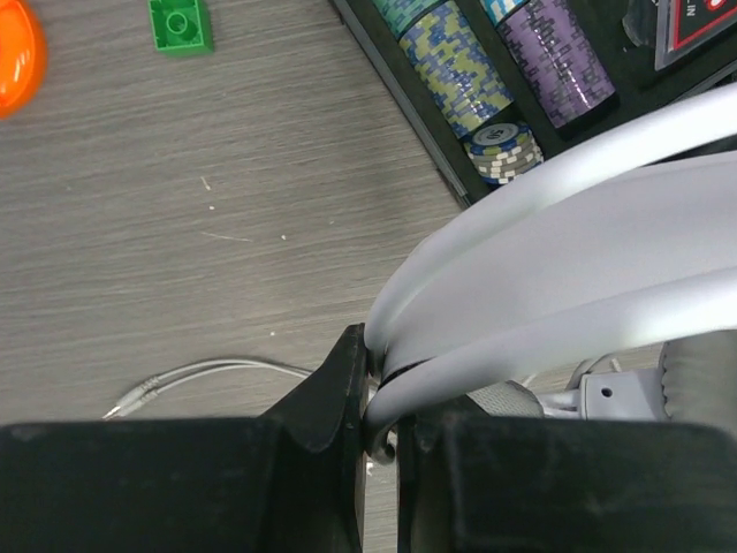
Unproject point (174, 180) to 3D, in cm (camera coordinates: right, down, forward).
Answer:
(-13.9, -6.9, 36.2)

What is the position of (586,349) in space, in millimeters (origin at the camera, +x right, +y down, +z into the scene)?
(32, 11, 71)

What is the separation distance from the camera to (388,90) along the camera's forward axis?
1.041 ft

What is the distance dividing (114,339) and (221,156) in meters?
0.163

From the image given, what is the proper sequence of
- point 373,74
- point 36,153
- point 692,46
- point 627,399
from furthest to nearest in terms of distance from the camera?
1. point 36,153
2. point 373,74
3. point 692,46
4. point 627,399

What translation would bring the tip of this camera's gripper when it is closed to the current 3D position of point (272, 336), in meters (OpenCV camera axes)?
(-0.075, 0.027, 0.228)

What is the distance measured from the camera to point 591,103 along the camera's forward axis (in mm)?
273

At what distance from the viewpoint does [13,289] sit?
38.2 cm

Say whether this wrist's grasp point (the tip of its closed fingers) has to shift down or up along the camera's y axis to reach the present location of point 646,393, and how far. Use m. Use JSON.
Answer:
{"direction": "down", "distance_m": 0.026}

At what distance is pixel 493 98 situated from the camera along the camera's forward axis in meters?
0.277

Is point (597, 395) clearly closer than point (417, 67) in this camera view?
Yes

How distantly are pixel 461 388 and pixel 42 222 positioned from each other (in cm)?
39.1

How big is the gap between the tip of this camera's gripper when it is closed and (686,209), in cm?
9.0

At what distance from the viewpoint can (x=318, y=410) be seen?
0.276ft

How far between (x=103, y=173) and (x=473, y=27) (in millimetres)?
273

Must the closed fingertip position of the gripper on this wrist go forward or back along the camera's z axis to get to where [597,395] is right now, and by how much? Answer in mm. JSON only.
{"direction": "forward", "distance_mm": 44}

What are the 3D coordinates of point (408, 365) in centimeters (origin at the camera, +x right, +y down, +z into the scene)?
(0.8, 1.8, 10.1)

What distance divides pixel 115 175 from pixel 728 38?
406 mm

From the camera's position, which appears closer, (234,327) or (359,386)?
(359,386)

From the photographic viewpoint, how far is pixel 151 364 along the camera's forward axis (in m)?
0.386

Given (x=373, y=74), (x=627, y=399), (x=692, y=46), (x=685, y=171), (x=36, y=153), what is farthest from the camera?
(x=36, y=153)

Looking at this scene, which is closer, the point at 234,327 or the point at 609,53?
the point at 609,53

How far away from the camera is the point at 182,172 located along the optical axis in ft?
1.182

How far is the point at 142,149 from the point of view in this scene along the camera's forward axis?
35.9cm

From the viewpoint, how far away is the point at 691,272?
73 millimetres

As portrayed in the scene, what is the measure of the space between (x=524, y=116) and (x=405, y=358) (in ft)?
0.775

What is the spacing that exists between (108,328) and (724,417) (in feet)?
1.273
